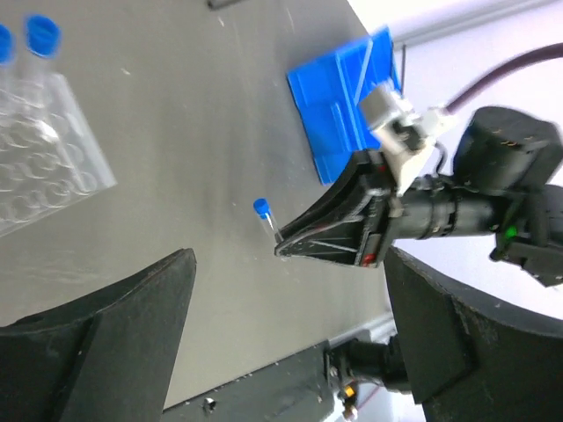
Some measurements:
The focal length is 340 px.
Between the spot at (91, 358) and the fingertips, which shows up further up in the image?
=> The fingertips are further up in the image.
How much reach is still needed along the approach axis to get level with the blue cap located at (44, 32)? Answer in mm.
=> About 79 millimetres along the axis.
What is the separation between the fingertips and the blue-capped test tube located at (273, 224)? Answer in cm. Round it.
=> I'd put it at 20 centimetres.
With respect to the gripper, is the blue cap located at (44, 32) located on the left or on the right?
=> That's left.
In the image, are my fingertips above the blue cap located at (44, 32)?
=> No.
